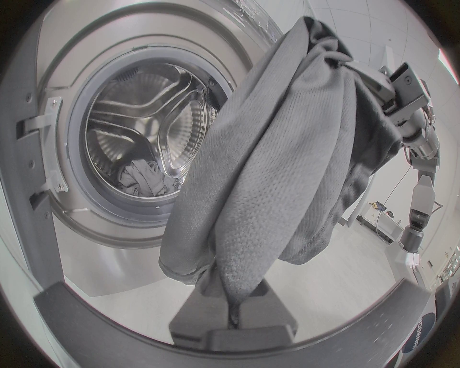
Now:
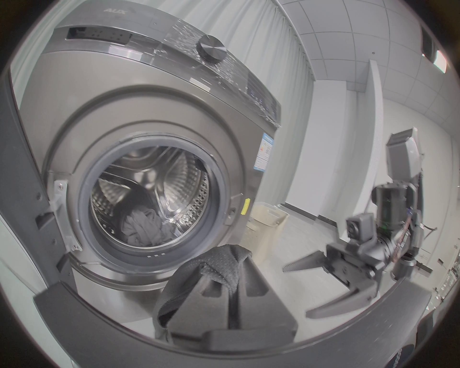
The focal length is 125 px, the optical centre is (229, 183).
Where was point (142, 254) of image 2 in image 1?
[141, 204]
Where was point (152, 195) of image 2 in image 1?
[154, 149]
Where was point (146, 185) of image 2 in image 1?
[148, 137]
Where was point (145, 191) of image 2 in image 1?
[147, 143]
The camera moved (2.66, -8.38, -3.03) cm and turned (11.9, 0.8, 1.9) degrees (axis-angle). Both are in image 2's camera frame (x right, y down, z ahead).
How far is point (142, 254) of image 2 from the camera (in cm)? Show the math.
In image 1: (141, 204)
Lens distortion: too large to triangulate
Depth by eye ≈ 26.3 cm
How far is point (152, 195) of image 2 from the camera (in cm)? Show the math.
In image 1: (154, 149)
Lens distortion: too large to triangulate
Depth by eye ≈ 45.6 cm
